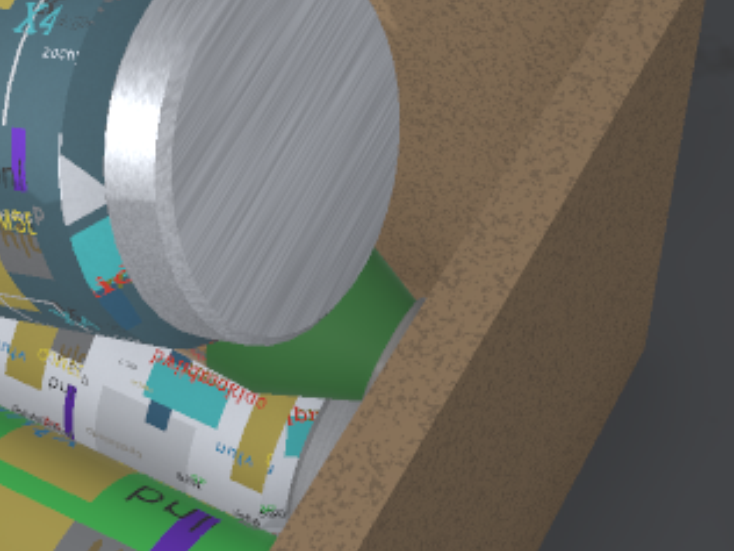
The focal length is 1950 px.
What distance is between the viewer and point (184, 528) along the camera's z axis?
18.31 inches

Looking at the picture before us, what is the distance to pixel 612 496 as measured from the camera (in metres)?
0.538

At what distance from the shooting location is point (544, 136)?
39.5 centimetres

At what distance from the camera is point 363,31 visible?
0.379 m

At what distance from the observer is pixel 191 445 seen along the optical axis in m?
0.492

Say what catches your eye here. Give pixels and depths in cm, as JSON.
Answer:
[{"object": "can", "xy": [22, 533], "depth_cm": 46.1}]

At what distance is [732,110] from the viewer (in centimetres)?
61.2
